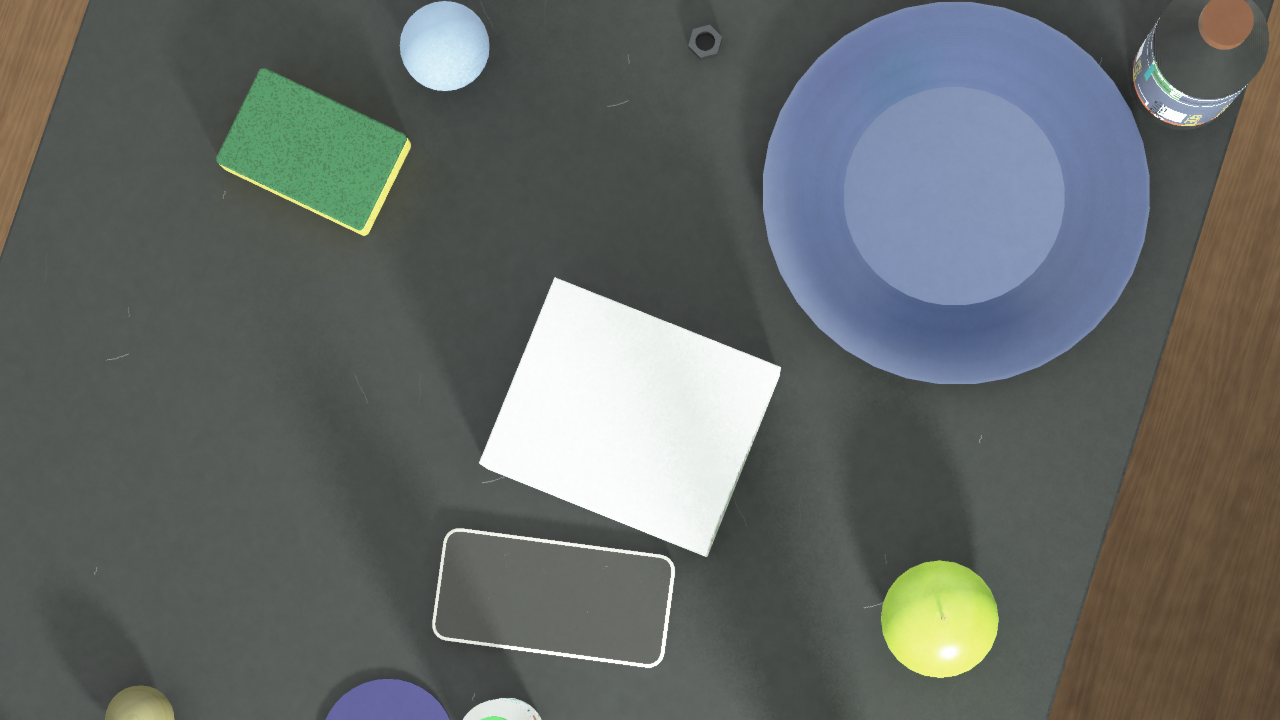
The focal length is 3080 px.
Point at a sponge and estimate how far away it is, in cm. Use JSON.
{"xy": [313, 151], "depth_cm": 194.5}
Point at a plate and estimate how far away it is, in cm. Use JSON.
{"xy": [956, 193], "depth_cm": 195.6}
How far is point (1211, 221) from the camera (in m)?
2.744
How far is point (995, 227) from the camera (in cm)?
195.3
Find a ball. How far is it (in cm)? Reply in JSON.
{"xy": [444, 46], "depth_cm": 192.3}
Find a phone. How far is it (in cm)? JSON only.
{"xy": [553, 597], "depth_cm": 193.7}
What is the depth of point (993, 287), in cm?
195.0
